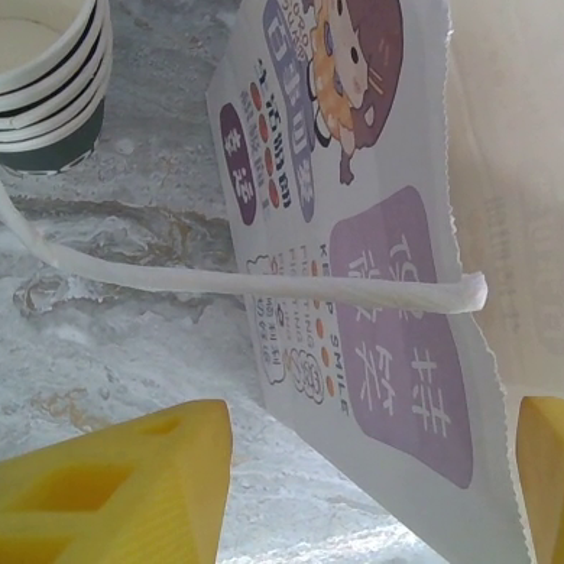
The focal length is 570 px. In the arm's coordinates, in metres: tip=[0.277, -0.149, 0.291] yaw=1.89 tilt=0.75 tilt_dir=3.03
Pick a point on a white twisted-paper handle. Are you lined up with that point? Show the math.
White twisted-paper handle: at (462, 297)
Where the gripper would land if it went straight down: (211, 368)
Gap right in the picture ~ 0.017 m
Gap up in the picture ~ 0.022 m
Picture right, in the arm's axes = (cos(yaw), sin(yaw)) = (cos(1.89), sin(1.89)) = (-0.314, 0.949)
Picture up, in the arm's axes = (-sin(yaw), cos(yaw)) = (-0.949, -0.314)
Move = gap right * picture right + gap up * picture up = 0.017 * (-0.314, 0.949) + 0.022 * (-0.949, -0.314) = (-0.026, 0.009) m
New position = tip + move = (0.277, -0.149) + (-0.026, 0.009) = (0.251, -0.140) m
Length of the move = sqrt((-0.026)**2 + 0.009**2) = 0.028 m
Lined up (within 0.02 m)? 0.028 >= 0.02, so no
